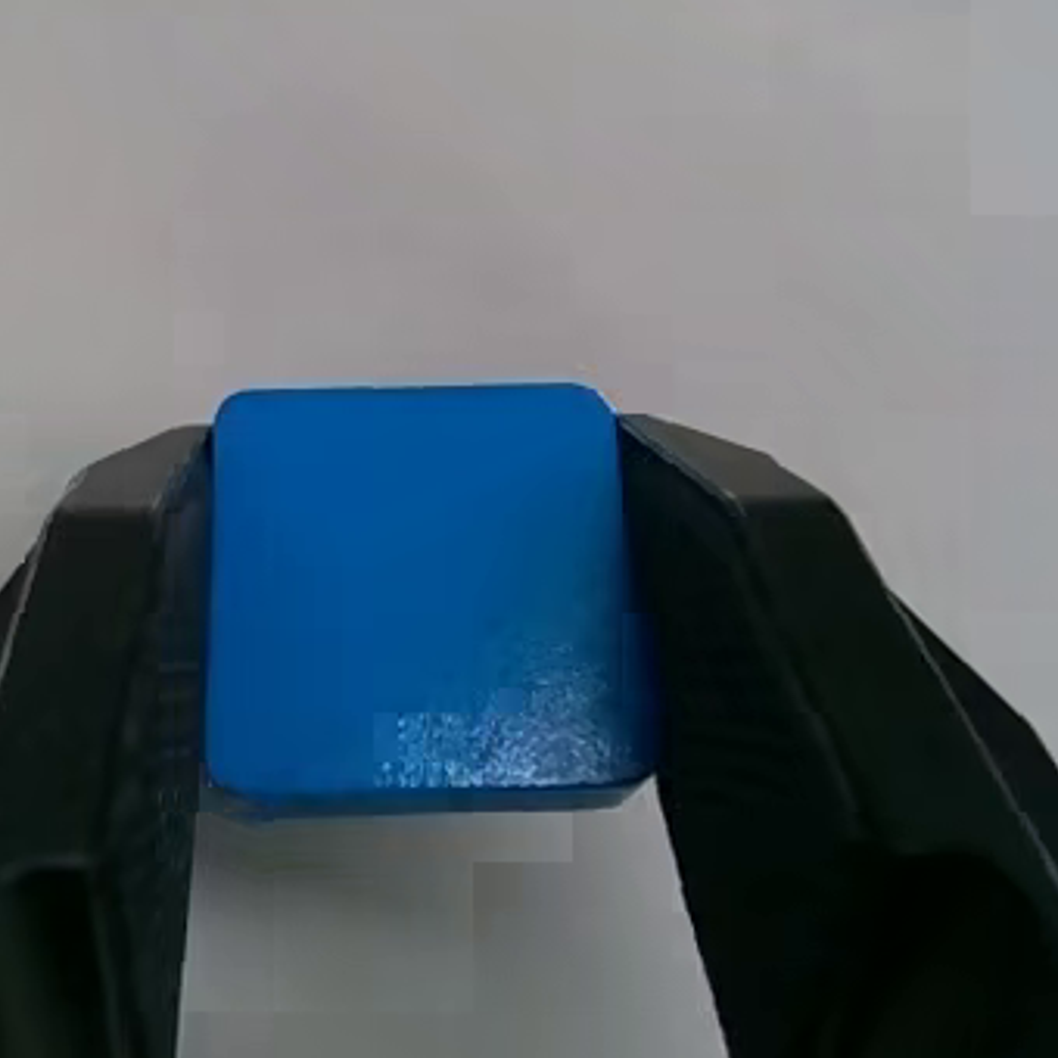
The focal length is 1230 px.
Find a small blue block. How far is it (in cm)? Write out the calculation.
Pixel: (424, 630)
Endpoints: (424, 390), (432, 810)
Apparent size = √((432 - 424)² + (810 - 390)²) = 420 px
Physical size ≈ 3.0 cm
Distance = focal length × physical size / apparent size = 1230 × 3.0 / 420 = 8.8 cm
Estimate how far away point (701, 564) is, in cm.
7.7
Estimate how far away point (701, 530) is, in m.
0.077
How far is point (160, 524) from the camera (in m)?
0.073
